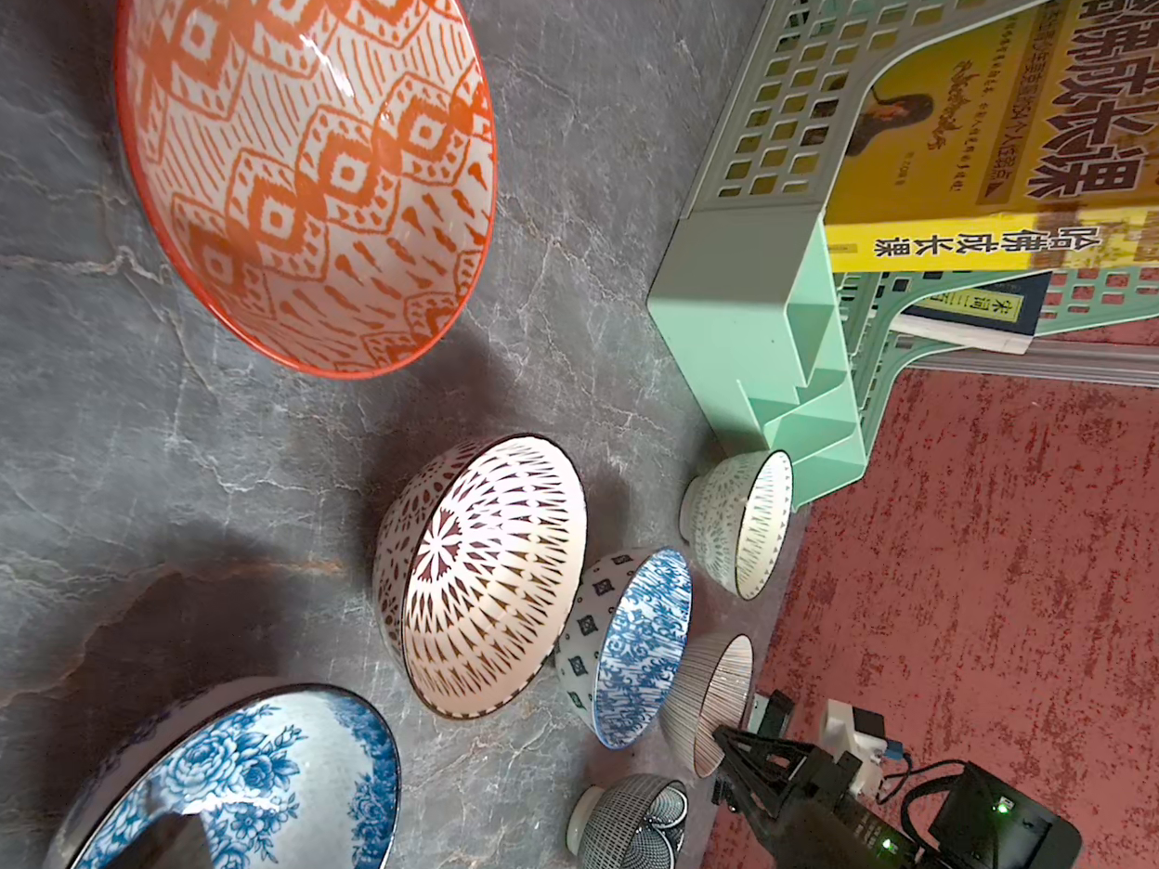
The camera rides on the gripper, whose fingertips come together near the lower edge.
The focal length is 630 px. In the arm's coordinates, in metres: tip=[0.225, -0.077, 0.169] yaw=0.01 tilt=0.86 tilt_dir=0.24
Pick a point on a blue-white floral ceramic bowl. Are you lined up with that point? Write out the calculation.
Blue-white floral ceramic bowl: at (269, 756)
Going straight down, the gripper lands at: (108, 552)
Gap right in the picture: about 0.037 m
Gap up in the picture: about -0.086 m
Picture right, in the arm's axes = (cos(yaw), sin(yaw)) = (cos(0.01), sin(0.01)) = (1.000, 0.010)
Picture up, in the arm's axes = (-sin(yaw), cos(yaw)) = (-0.010, 1.000)
Move = gap right * picture right + gap up * picture up = 0.037 * (1.000, 0.010) + (-0.086) * (-0.010, 1.000) = (0.038, -0.086) m
Target = tip + move = (0.225, -0.077) + (0.038, -0.086) = (0.263, -0.163) m
Distance to move = sqrt(0.038^2 + (-0.086)^2) = 0.094 m
Lined up (within 0.02 m)? 0.094 >= 0.02, so no
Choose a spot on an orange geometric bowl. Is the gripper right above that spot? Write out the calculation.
Orange geometric bowl: at (306, 122)
Going straight down, the gripper lands at: (108, 552)
Gap right in the picture: about 0.075 m
Gap up in the picture: about 0.124 m
Picture right, in the arm's axes = (cos(yaw), sin(yaw)) = (cos(0.01), sin(0.01)) = (1.000, 0.010)
Picture up, in the arm's axes = (-sin(yaw), cos(yaw)) = (-0.010, 1.000)
Move = gap right * picture right + gap up * picture up = 0.075 * (1.000, 0.010) + 0.124 * (-0.010, 1.000) = (0.074, 0.125) m
Target = tip + move = (0.225, -0.077) + (0.074, 0.125) = (0.299, 0.048) m
Distance to move = sqrt(0.074^2 + 0.125^2) = 0.145 m
Lined up (within 0.02 m)? 0.145 >= 0.02, so no
